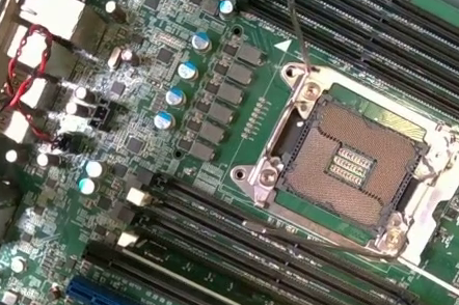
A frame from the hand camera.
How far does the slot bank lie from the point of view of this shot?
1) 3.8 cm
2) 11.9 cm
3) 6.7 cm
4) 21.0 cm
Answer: 4)
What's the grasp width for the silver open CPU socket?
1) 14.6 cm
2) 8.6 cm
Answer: 2)
